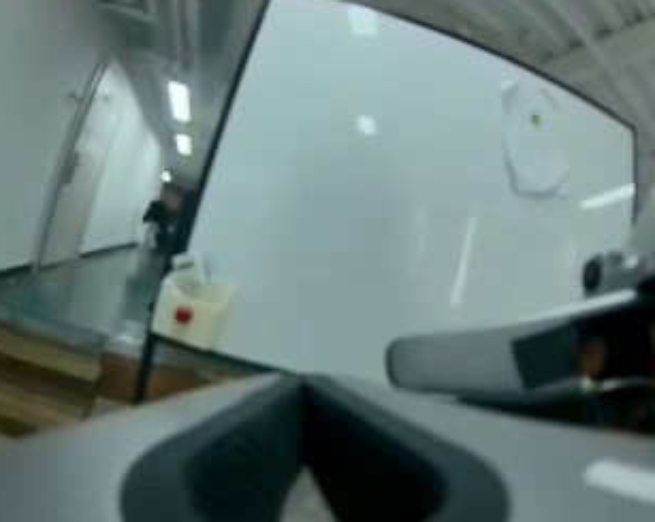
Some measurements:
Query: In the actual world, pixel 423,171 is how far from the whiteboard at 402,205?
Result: 9.6 centimetres.
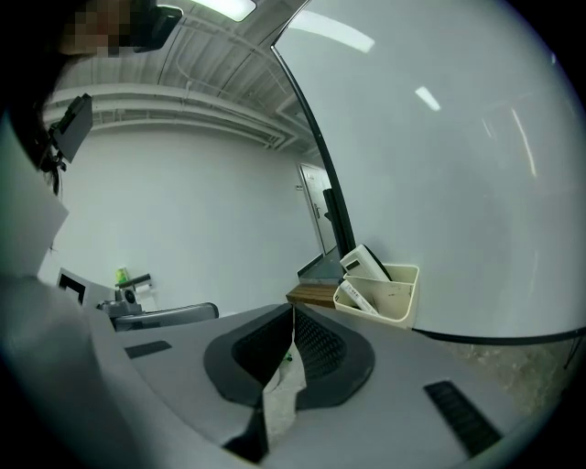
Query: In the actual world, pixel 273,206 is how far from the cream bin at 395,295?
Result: 196.7 centimetres.
